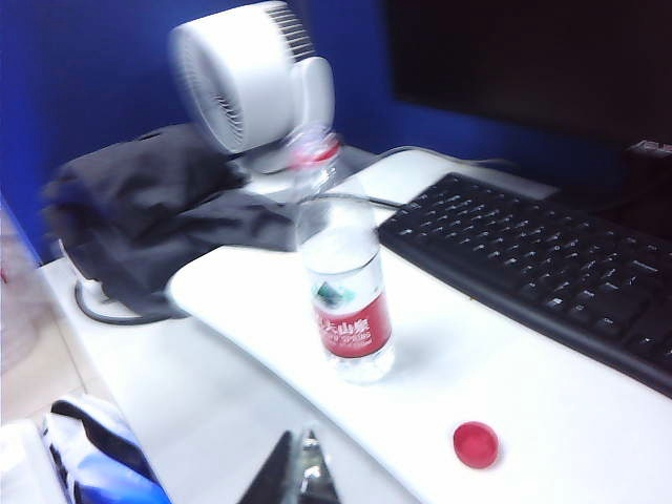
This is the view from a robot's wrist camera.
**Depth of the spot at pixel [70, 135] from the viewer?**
28.1 inches, roughly.

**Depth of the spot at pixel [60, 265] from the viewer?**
28.3 inches, roughly.

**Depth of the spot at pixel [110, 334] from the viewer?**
22.7 inches, roughly.

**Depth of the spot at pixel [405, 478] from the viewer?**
13.9 inches, roughly.

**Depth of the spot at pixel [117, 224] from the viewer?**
23.4 inches, roughly.

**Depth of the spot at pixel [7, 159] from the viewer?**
26.3 inches, roughly.

